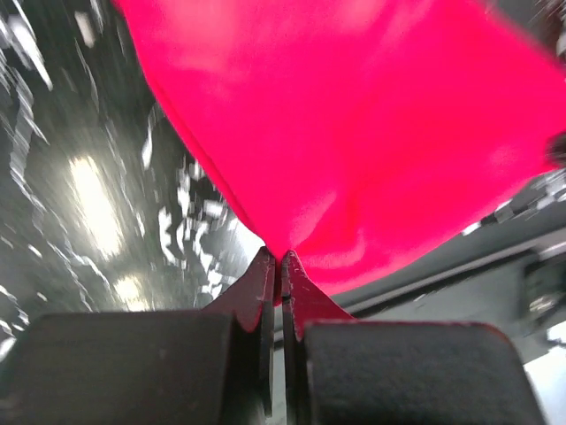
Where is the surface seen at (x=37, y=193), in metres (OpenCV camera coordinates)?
(-0.149, -0.013, 0.206)

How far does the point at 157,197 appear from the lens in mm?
226

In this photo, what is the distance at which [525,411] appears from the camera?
0.095ft

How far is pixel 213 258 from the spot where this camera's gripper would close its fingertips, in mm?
107

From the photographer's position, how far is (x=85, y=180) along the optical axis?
0.212m

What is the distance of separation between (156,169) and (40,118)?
0.070 metres

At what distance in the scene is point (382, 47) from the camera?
0.232 metres

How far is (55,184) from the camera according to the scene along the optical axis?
0.682 ft

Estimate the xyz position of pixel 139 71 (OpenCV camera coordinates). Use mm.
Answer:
(-88, -88, 208)

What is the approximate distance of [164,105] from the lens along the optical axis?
8.05 inches

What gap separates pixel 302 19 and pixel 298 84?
0.039 metres

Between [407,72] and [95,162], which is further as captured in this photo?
[407,72]

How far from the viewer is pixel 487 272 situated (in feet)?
1.045

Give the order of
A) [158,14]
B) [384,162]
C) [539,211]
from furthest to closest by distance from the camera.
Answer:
[539,211], [384,162], [158,14]

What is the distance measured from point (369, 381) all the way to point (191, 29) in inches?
8.48

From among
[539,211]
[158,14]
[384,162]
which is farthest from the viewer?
[539,211]

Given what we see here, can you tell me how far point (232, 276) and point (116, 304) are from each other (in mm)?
80

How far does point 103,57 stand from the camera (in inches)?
7.94

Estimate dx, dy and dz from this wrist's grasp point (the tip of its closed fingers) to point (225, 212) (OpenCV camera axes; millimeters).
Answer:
(-39, -21, 91)

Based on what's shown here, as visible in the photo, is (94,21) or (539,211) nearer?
(94,21)

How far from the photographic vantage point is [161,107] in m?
0.216

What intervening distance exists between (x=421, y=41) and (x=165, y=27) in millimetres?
167

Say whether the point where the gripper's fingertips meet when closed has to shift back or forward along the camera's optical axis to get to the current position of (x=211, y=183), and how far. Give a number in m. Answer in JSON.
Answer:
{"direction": "forward", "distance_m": 0.085}

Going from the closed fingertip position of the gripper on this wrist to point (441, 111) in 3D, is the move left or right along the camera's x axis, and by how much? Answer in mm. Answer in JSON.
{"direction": "right", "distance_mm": 104}

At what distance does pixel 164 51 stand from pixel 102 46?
0.038 m

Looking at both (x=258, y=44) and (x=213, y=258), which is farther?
(x=213, y=258)

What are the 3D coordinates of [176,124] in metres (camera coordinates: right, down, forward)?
(-0.065, -0.055, 0.206)
